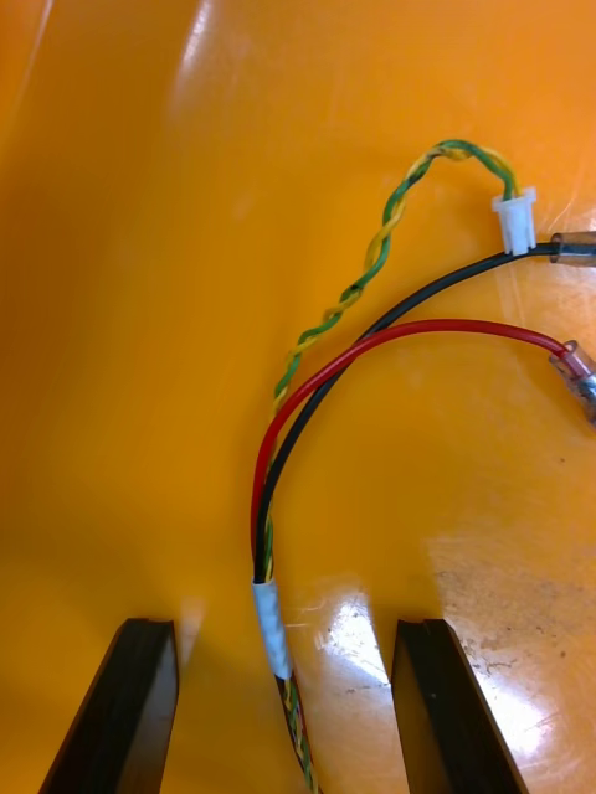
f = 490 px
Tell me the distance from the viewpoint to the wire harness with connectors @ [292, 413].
The picture puts the wire harness with connectors @ [292, 413] at a depth of 0.086 m.
